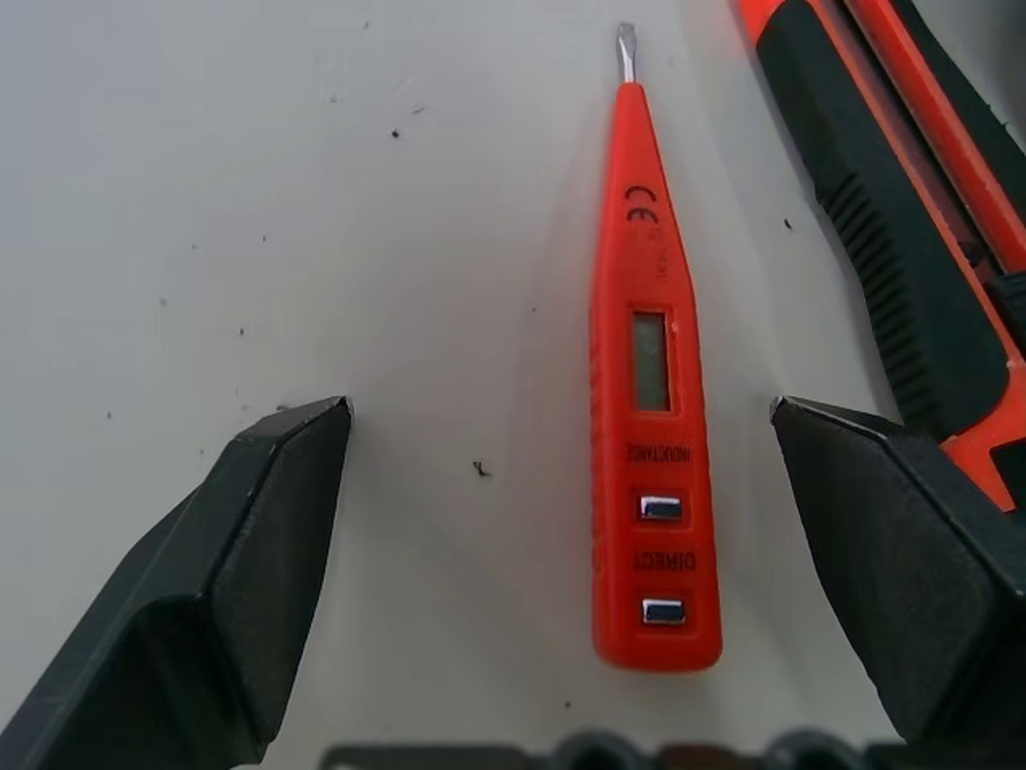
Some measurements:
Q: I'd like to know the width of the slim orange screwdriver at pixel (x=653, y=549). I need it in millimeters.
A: 16 millimeters
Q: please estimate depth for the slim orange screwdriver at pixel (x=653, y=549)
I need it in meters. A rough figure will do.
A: 0.09 meters
